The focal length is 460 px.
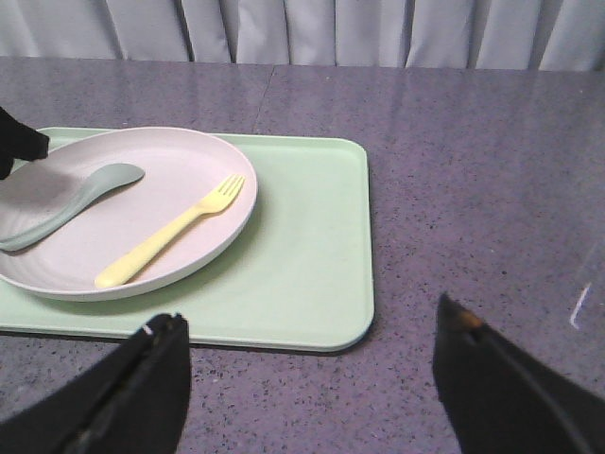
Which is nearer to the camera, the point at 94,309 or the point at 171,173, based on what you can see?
the point at 94,309

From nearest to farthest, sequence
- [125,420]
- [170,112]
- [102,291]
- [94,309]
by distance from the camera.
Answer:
[125,420]
[102,291]
[94,309]
[170,112]

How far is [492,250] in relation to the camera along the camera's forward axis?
384mm

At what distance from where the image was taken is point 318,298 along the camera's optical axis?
34.3cm

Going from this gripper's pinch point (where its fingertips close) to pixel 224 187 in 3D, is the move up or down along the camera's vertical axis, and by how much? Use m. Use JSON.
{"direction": "up", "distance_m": 0.058}

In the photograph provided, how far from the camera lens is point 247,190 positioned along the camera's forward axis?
0.412 meters

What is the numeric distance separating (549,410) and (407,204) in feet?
1.216

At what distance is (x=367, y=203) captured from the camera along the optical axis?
0.416 metres

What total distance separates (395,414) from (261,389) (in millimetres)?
82

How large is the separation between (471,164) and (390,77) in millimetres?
233

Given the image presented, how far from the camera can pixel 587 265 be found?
369 millimetres

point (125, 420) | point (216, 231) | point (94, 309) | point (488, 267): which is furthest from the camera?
point (216, 231)

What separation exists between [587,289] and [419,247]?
0.408ft

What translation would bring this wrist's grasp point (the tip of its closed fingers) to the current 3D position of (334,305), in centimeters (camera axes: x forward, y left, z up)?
(22.1, -2.2, -3.3)

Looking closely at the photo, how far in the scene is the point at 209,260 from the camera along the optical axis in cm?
34.8

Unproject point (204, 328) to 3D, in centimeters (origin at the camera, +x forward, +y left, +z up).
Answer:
(32.4, 6.6, -7.8)

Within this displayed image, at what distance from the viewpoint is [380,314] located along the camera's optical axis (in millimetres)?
334

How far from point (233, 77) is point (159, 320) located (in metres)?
0.606

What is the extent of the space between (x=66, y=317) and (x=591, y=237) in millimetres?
418

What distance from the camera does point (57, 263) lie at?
0.373 metres

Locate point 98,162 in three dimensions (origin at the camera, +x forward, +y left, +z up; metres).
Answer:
(0.466, 0.200, 0.054)

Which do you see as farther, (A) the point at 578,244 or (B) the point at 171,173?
(B) the point at 171,173

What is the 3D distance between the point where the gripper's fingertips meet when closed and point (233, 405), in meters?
0.190

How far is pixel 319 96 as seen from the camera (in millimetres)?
615

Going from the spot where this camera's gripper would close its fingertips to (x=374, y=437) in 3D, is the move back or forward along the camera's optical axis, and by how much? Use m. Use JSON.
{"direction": "forward", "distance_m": 0.150}

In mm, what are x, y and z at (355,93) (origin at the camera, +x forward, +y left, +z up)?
(621, -75, 164)

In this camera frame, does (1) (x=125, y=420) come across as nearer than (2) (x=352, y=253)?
Yes
